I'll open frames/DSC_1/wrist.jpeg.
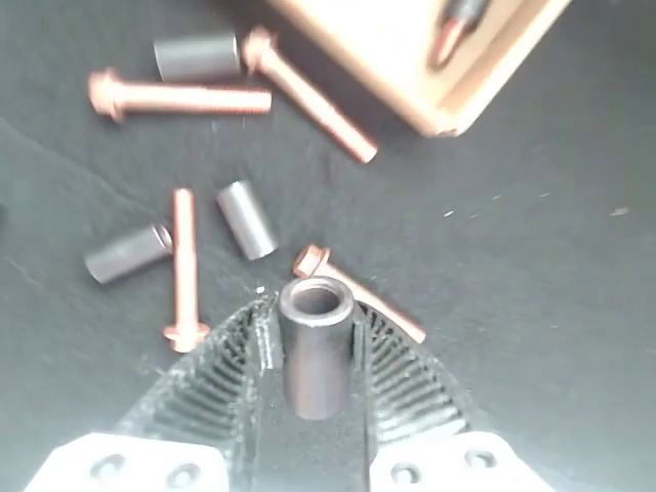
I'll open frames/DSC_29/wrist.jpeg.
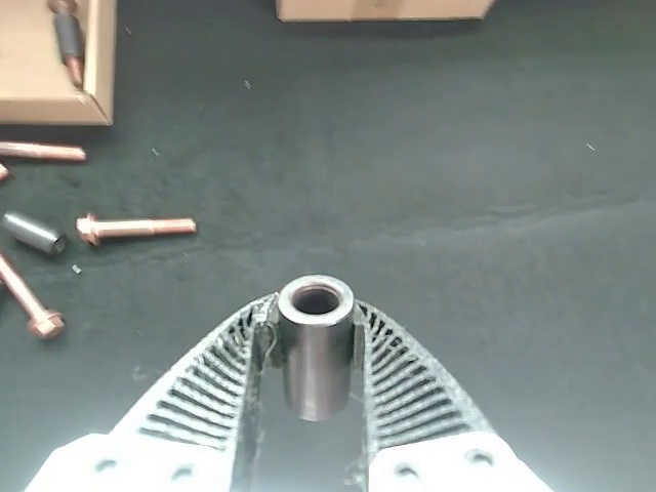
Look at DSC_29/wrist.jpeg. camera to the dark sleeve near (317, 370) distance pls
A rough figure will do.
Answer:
13 cm or so.
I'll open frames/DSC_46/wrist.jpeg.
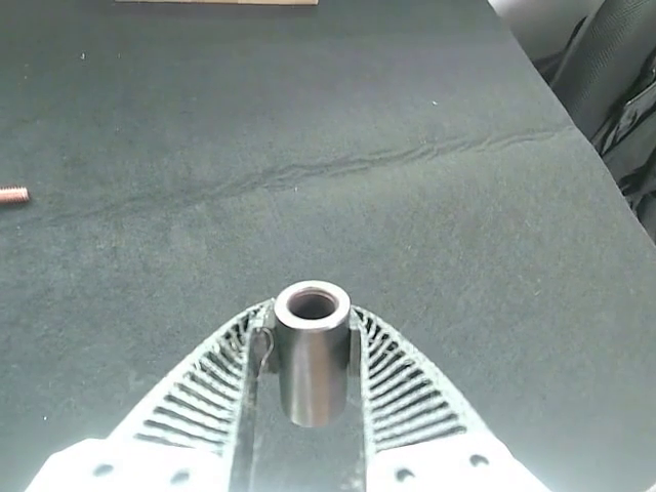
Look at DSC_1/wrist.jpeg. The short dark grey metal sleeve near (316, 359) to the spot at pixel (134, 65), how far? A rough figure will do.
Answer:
Somewhere around 16 cm.
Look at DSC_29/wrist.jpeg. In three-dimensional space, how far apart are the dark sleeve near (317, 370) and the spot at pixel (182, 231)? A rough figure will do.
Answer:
Close to 24 cm.
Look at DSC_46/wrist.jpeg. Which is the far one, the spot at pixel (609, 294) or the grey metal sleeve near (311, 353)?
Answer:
The spot at pixel (609, 294) is the more distant one.
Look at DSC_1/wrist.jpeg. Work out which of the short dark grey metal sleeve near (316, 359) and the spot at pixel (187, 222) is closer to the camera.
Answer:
The short dark grey metal sleeve near (316, 359) sits closer.
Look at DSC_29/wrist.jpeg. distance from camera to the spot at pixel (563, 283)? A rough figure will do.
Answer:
Roughly 37 cm.
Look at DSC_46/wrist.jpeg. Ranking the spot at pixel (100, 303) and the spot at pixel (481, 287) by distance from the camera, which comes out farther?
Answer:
My answer is the spot at pixel (481, 287).
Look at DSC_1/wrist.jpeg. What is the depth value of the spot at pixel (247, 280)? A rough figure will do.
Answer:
Looks like 23 cm.
